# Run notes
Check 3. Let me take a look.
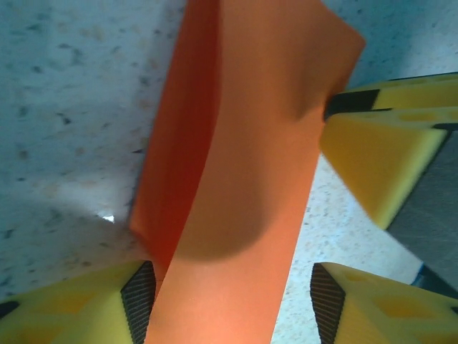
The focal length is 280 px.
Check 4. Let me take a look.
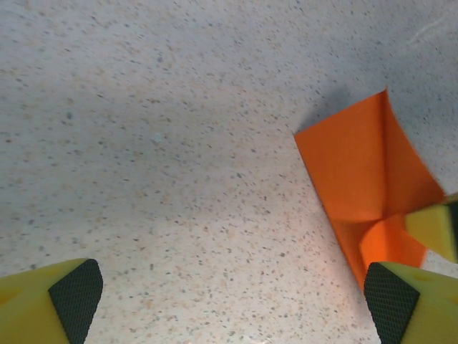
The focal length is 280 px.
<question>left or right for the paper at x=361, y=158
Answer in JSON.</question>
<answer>{"result": "right"}</answer>
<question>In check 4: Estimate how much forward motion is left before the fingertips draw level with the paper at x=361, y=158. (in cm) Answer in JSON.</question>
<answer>{"result_cm": 15.1}</answer>
